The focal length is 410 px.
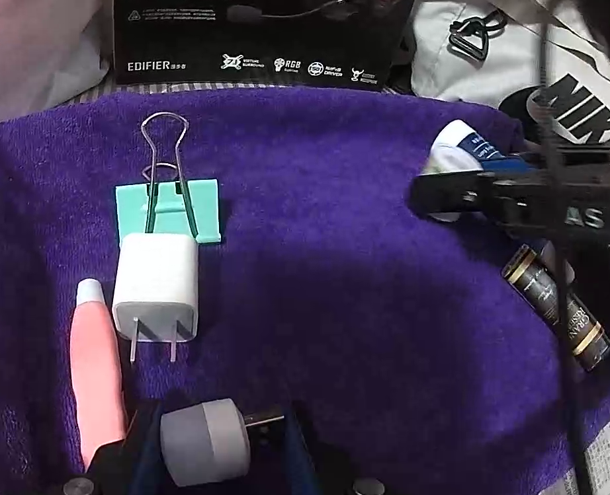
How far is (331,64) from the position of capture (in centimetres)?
29.0

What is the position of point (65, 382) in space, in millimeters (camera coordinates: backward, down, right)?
(-111, 43, -77)

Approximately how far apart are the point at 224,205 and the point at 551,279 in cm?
17.5

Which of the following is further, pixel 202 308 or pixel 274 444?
pixel 202 308

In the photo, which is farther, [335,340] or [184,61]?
[184,61]

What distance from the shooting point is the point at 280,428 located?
0.11 metres

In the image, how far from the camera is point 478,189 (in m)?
0.17

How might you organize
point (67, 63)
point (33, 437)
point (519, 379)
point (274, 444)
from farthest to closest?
point (67, 63)
point (519, 379)
point (274, 444)
point (33, 437)

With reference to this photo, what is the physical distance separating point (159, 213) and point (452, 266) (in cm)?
14.2

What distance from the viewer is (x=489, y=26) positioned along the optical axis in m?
0.27

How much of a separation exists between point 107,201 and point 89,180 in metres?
0.01

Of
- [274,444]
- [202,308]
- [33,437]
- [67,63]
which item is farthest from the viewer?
[67,63]

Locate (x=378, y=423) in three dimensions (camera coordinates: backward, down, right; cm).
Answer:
(-13.3, 6.1, 2.8)

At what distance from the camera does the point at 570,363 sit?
17.4 centimetres

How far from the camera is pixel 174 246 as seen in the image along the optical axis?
0.421 feet

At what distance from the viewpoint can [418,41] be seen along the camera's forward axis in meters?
0.30

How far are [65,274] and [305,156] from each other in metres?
0.14

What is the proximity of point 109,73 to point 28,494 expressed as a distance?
0.881 ft

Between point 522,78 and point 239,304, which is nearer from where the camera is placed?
point 239,304

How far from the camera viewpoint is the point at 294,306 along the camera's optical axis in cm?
15.6

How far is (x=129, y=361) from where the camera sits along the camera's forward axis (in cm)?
12.3

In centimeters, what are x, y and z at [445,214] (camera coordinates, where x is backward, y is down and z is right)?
(-20.8, -1.9, 7.5)

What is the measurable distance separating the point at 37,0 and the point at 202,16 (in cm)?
10.9
